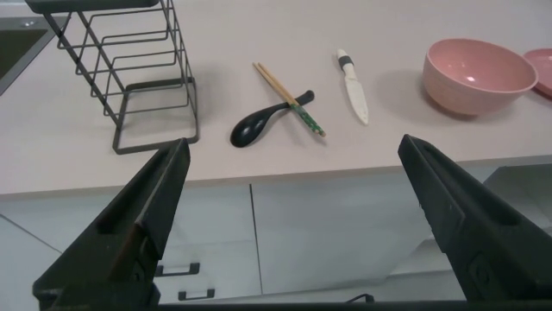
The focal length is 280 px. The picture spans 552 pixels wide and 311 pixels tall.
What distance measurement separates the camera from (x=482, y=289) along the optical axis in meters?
0.079

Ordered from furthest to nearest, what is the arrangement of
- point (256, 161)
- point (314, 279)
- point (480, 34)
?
point (314, 279), point (480, 34), point (256, 161)

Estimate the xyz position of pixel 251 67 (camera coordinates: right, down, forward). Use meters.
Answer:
(-0.044, -0.170, 0.523)

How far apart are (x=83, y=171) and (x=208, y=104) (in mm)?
194

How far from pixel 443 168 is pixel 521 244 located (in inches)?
1.48

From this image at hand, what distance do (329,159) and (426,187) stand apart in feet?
0.889

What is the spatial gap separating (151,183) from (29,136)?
41.9cm

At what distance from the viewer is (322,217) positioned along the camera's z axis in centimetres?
50.2

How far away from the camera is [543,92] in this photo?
1.614 ft

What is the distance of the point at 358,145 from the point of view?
1.301ft

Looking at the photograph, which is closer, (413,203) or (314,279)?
(413,203)

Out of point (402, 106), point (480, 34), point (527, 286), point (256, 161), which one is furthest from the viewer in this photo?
point (480, 34)

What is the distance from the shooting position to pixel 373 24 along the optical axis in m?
0.678

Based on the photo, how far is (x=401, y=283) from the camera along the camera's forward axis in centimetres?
101.4

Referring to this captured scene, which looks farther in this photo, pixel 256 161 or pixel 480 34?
pixel 480 34

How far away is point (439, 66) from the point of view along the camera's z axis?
48.2 cm

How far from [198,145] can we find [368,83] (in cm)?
32.0

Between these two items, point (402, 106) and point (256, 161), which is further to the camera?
point (402, 106)

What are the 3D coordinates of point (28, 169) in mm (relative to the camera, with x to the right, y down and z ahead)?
(-316, 13, 357)

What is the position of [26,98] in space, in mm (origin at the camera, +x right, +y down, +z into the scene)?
(-395, -96, 444)

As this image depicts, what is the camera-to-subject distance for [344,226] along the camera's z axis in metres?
0.548

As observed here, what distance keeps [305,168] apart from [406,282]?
89.6cm

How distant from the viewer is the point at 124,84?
470mm
